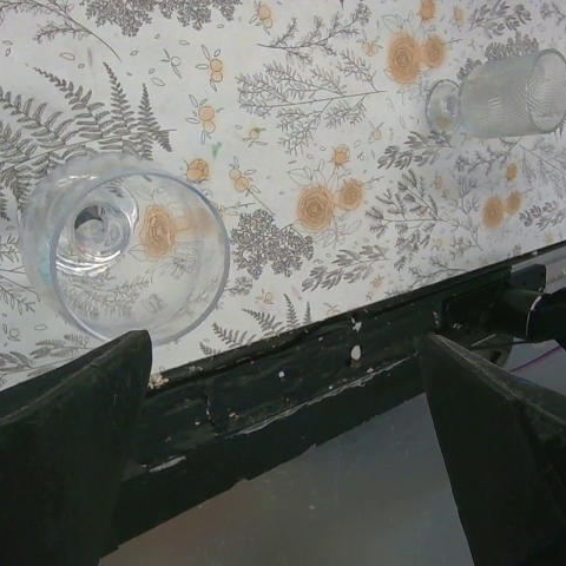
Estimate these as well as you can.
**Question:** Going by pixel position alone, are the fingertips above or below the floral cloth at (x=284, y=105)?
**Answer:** Below.

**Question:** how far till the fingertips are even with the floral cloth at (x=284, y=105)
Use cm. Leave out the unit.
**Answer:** 28.3

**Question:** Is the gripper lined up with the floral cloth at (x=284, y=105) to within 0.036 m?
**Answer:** No.

